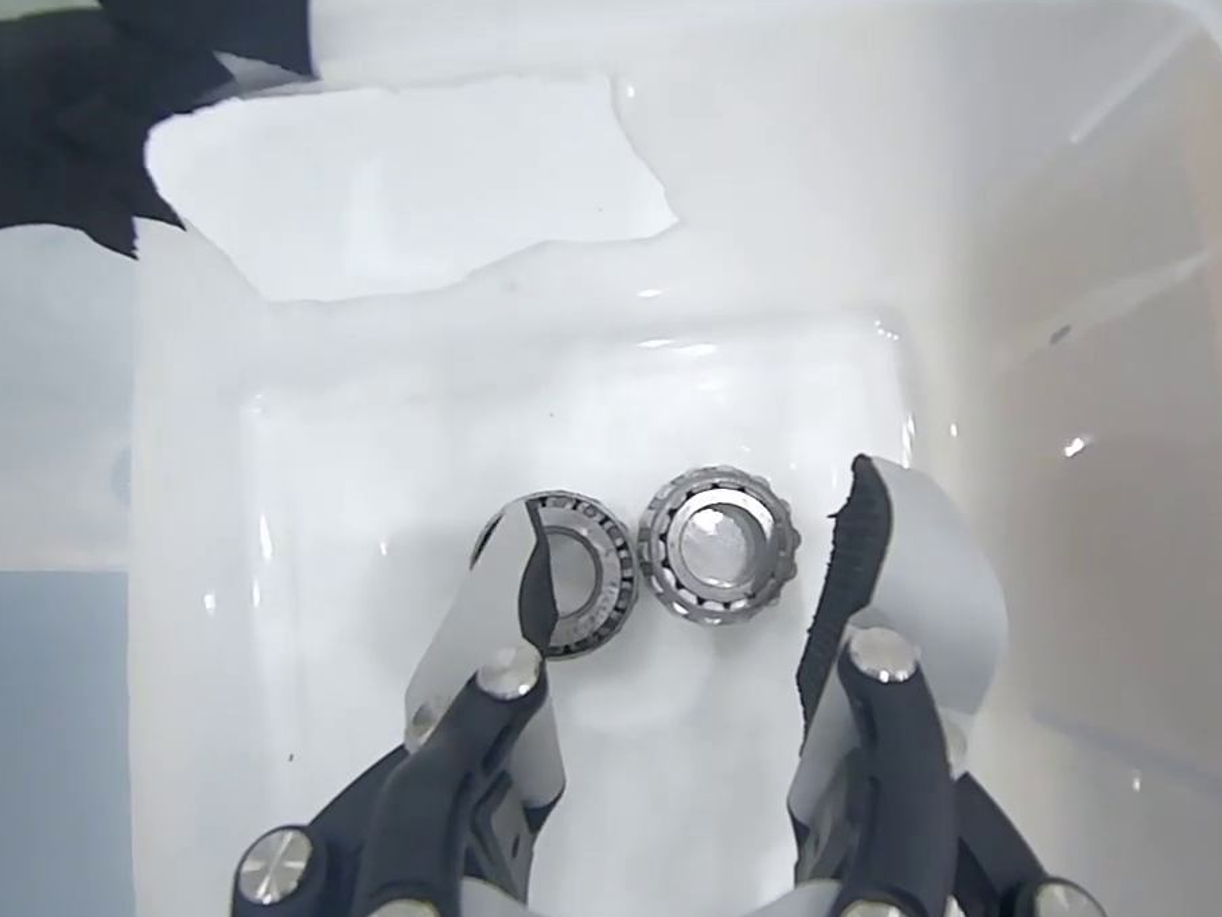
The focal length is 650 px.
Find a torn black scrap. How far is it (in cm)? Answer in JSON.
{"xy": [28, 117], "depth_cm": 7.1}
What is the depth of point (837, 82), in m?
0.083
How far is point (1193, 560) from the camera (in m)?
0.086
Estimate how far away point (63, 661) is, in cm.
38.7
